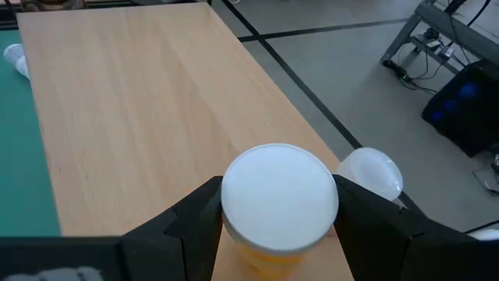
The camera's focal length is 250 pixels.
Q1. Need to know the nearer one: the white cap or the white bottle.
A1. the white cap

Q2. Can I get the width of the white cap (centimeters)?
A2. roughly 4.2 centimetres

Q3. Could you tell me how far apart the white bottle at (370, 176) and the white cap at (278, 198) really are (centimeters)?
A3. roughly 6.3 centimetres

